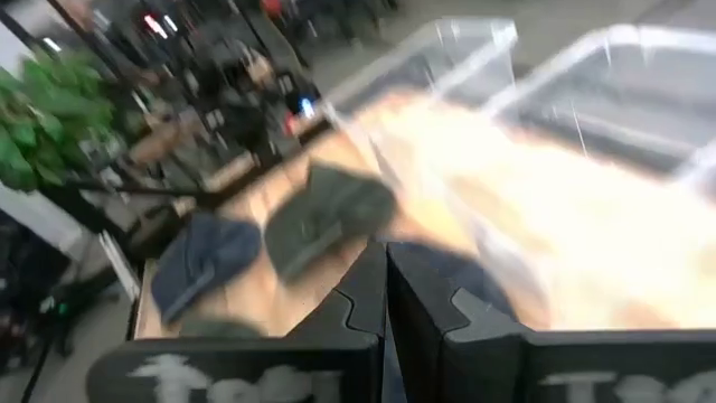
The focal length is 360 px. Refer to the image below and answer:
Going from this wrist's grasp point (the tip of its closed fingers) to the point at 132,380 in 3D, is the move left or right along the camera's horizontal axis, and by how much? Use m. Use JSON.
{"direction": "left", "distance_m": 0.033}

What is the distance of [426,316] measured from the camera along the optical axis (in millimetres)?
70

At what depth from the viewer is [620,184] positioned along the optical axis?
0.410 m

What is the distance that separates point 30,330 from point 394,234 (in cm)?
310.2

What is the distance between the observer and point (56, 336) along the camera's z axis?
239.7 centimetres

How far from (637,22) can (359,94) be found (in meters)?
2.185

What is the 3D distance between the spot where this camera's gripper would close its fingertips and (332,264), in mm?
435

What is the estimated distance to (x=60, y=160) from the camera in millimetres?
528

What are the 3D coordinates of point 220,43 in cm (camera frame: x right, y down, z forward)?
(-23.9, -27.8, 64.0)

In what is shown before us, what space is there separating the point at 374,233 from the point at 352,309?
1.497 ft

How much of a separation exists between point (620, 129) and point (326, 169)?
40.3cm

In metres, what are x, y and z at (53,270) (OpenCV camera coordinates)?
(-2.310, 0.536, 2.741)

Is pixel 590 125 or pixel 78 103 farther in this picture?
pixel 78 103

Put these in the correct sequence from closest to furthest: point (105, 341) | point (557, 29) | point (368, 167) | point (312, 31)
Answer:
point (368, 167) → point (105, 341) → point (557, 29) → point (312, 31)

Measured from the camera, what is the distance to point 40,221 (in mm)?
2907

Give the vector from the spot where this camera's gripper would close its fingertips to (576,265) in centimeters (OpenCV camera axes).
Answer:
(21.4, 4.9, 25.9)

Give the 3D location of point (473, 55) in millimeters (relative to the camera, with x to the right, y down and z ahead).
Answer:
(177, -218, 546)

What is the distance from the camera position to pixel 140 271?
78.3 centimetres

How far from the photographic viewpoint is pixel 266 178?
835 mm

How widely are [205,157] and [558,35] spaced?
8.284ft

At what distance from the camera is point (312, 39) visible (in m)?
4.623

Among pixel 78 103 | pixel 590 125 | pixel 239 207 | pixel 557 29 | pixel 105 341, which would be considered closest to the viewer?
pixel 590 125

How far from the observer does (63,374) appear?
204.0 centimetres

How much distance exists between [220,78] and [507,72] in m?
0.475

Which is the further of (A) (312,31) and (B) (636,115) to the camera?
(A) (312,31)

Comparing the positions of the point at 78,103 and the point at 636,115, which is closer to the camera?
the point at 636,115

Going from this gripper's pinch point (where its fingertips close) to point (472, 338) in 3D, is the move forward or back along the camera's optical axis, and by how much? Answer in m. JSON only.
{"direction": "back", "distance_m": 0.053}
